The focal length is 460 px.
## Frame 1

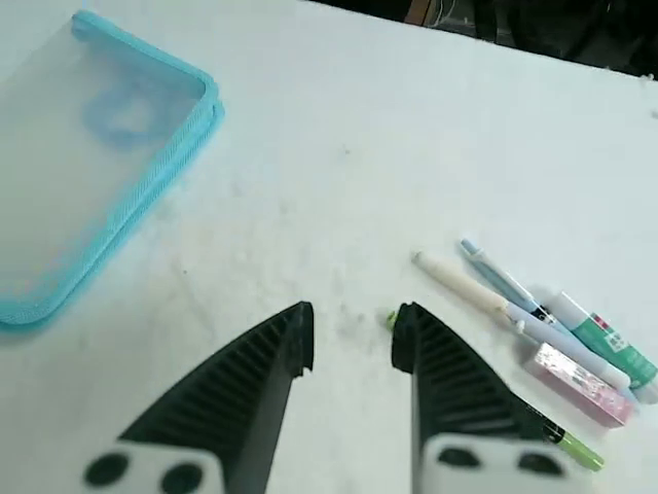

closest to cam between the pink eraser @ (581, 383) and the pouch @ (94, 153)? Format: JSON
{"result": "pink eraser"}
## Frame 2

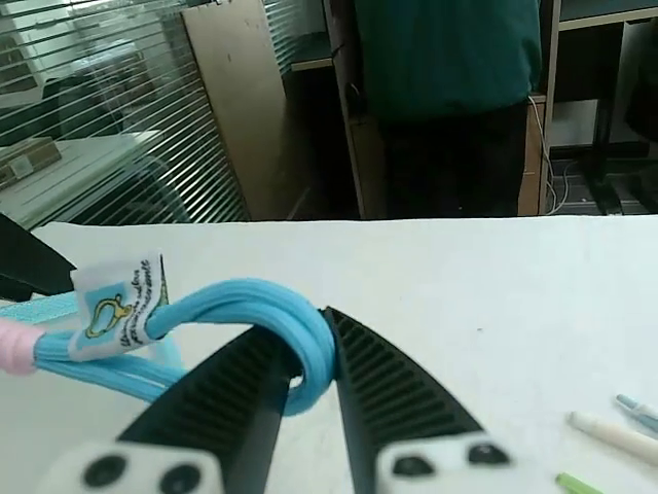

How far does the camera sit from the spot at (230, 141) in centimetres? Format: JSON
{"result_cm": 130.2}
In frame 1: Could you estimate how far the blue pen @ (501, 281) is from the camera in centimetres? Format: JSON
{"result_cm": 31.5}
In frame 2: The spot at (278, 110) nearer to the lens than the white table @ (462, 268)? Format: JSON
{"result": false}
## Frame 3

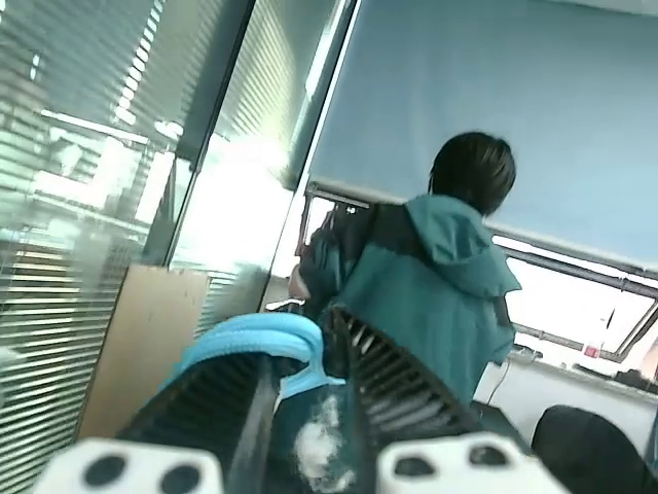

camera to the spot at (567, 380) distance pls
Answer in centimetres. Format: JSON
{"result_cm": 209.2}
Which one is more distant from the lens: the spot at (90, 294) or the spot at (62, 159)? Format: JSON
{"result": "spot at (90, 294)"}
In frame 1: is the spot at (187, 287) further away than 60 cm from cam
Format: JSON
{"result": false}
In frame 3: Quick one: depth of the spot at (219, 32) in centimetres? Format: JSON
{"result_cm": 119.1}
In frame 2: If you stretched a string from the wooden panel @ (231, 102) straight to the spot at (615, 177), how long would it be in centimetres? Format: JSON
{"result_cm": 184.7}
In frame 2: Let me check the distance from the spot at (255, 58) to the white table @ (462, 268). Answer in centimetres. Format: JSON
{"result_cm": 116.1}
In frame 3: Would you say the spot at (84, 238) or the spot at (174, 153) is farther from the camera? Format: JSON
{"result": "spot at (174, 153)"}
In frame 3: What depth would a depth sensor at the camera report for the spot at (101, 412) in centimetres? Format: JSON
{"result_cm": 115.2}
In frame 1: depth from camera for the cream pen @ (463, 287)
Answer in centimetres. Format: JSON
{"result_cm": 30.5}
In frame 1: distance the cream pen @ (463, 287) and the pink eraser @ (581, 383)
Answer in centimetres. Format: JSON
{"result_cm": 8.8}
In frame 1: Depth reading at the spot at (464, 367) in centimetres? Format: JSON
{"result_cm": 10.5}
